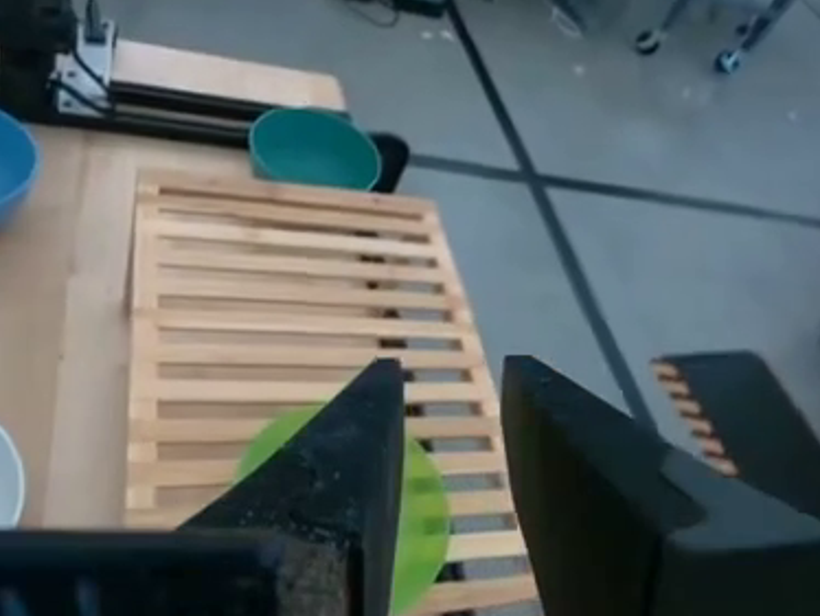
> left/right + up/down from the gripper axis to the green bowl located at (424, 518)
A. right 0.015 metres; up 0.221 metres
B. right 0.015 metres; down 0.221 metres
B
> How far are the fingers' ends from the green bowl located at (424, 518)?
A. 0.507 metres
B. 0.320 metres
B
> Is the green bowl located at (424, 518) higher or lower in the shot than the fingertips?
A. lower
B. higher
A
